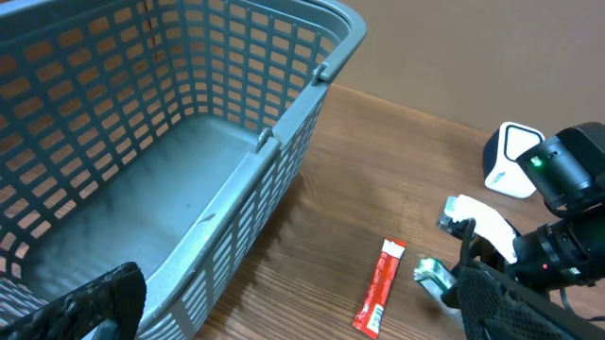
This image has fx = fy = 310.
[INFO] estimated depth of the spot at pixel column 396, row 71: 69.1 centimeters
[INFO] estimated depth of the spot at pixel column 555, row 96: 61.8 centimeters
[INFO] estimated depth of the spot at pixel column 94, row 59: 36.0 centimeters
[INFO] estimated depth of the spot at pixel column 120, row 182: 46.0 centimeters
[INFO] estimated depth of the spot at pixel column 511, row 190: 58.0 centimeters
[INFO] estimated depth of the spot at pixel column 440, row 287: 37.7 centimeters
